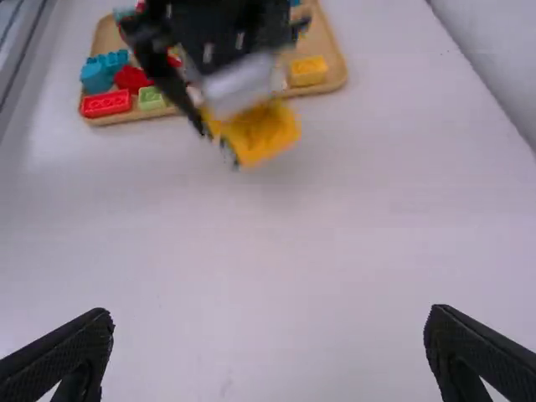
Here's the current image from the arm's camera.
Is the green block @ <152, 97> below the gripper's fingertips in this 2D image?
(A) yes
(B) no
(B) no

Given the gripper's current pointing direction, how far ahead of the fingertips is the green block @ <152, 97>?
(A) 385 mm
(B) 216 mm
(A) 385 mm

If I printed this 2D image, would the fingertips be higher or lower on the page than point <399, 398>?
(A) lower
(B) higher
(B) higher

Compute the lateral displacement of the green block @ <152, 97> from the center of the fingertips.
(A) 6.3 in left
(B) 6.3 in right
(A) 6.3 in left

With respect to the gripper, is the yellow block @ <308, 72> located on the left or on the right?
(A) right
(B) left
(A) right

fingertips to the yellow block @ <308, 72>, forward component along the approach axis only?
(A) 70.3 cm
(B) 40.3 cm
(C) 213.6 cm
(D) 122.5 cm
(B) 40.3 cm

